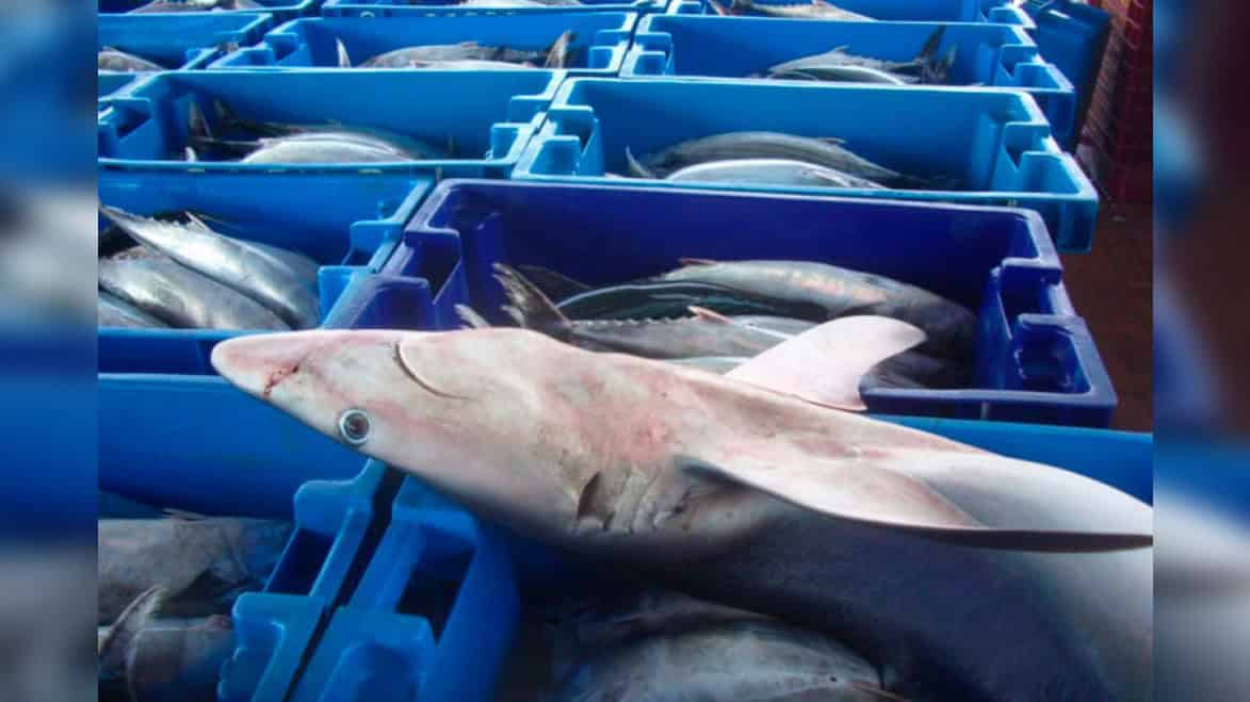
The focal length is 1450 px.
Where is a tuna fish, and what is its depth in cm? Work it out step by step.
Pixel: (768, 151)
Edge pixels: (627, 151), (914, 179)
Span in pixels = √((914 − 627)² + (179 − 151)²) = 288 px
Real span ≈ 38.3 cm
Distance from the camera = focal length × real span / span in pixels = 1450 × 38.3 / 288 = 192.8 cm
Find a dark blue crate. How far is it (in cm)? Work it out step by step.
Pixel: (824, 231)
Edge pixels: (411, 225), (1081, 319)
Span in pixels = √((1081 − 411)² + (319 − 225)²) = 677 px
Real span ≈ 72.5 cm
Distance from the camera = focal length × real span / span in pixels = 1450 × 72.5 / 677 = 155.3 cm
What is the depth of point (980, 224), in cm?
152.9
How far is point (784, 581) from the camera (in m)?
1.134
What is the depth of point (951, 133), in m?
1.963
